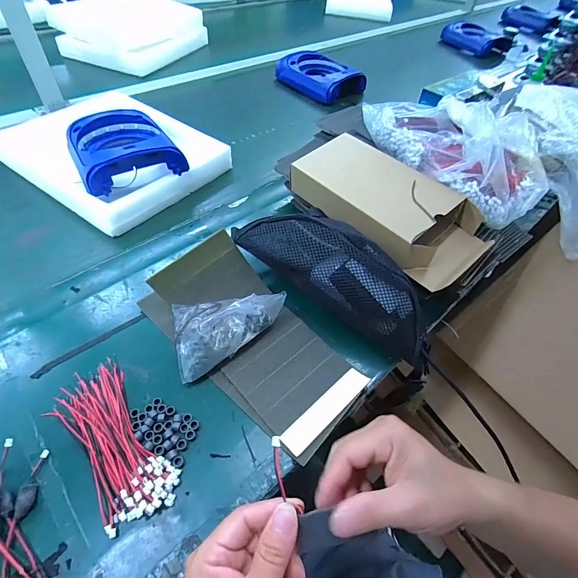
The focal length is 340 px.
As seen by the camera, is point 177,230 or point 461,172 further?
point 177,230

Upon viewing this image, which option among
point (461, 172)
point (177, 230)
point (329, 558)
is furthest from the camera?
point (177, 230)

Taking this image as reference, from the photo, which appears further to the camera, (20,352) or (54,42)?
(54,42)

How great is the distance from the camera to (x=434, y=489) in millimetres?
234

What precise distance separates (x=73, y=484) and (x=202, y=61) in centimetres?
119.0

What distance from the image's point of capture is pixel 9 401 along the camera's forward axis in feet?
1.235

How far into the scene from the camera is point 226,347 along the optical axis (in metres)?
0.400

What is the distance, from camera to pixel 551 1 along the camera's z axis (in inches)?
61.19

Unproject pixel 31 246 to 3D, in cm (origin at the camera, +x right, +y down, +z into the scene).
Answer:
(-39.6, -6.6, 52.5)

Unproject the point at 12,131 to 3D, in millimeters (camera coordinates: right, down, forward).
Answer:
(-518, -296, 641)

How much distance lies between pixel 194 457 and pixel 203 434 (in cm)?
2.4

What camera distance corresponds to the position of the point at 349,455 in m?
0.249

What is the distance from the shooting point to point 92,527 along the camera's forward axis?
1.017 feet

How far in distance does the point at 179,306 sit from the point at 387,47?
130.6 centimetres

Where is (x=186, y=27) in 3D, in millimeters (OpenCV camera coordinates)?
(-302, -770, 1003)

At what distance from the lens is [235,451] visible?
35.8 cm

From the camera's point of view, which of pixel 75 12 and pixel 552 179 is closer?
pixel 552 179

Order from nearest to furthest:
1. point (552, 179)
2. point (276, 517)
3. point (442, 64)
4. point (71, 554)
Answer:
point (276, 517), point (71, 554), point (552, 179), point (442, 64)

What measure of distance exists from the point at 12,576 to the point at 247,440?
0.713 feet

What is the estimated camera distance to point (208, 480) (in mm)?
341

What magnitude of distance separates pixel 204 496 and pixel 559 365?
2.778 ft

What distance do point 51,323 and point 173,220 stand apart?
241 millimetres

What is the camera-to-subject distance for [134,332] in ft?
1.459
